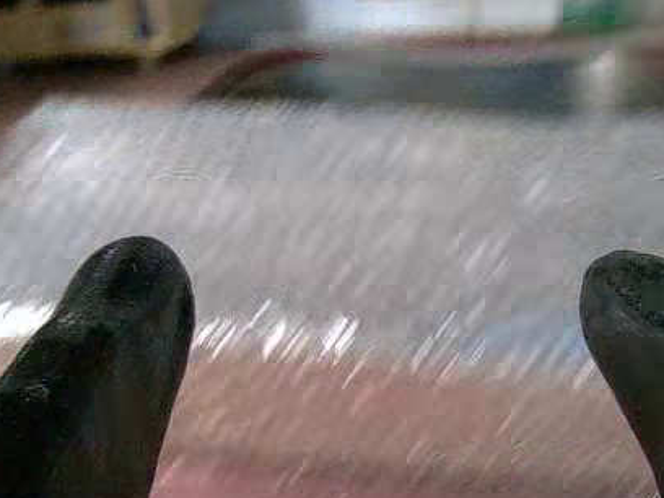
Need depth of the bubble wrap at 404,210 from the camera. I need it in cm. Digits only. 27.3
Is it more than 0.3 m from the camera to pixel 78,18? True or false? True
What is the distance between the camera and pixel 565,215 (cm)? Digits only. 25.7
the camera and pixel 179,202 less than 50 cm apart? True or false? True
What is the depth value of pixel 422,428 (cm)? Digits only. 24.6
